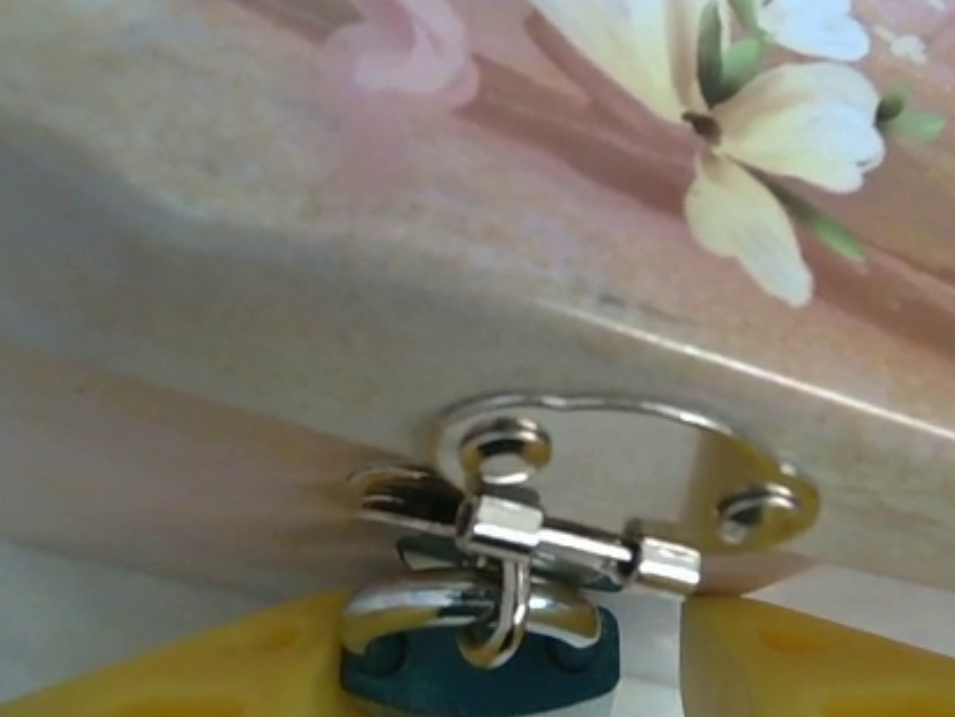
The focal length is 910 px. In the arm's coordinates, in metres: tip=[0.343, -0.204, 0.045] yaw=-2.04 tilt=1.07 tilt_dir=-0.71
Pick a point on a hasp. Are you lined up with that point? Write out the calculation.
Hasp: pixel (595, 503)
Going straight down, the gripper lands at: (530, 640)
Offset right in the image ≈ -0.010 m (as if seen from straight overhead; perspective puts the point's pixel right of the landing spot)
Offset up in the image ≈ 0.003 m
Image right, in the arm's axes = (cos(yaw), sin(yaw)) = (cos(-2.04), sin(-2.04)) = (-0.452, -0.892)
Image up, in the arm's axes = (-sin(yaw), cos(yaw)) = (0.892, -0.452)
Move = offset right * image right + offset up * image up = -0.010 * (-0.452, -0.892) + 0.003 * (0.892, -0.452) = (0.007, 0.008) m
New position = tip + move = (0.343, -0.204) + (0.007, 0.008) = (0.350, -0.196) m
Distance to move = sqrt(0.007^2 + 0.008^2) = 0.011 m
Lined up (within 0.02 m)? 0.011 < 0.02, so yes
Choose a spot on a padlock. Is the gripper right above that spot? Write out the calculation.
Padlock: pixel (477, 678)
Going straight down, the gripper lands at: (530, 640)
Offset right in the image ≈ -0.011 m
Offset up in the image ≈ -0.005 m
Image right, in the arm's axes = (cos(yaw), sin(yaw)) = (cos(-2.04), sin(-2.04)) = (-0.452, -0.892)
Image up, in the arm's axes = (-sin(yaw), cos(yaw)) = (0.892, -0.452)
Move = offset right * image right + offset up * image up = -0.011 * (-0.452, -0.892) + (-0.005) * (0.892, -0.452) = (0.001, 0.012) m
New position = tip + move = (0.343, -0.204) + (0.001, 0.012) = (0.344, -0.192) m
Distance to move = sqrt(0.001^2 + 0.012^2) = 0.012 m
Lined up (within 0.02 m)? 0.012 < 0.02, so yes
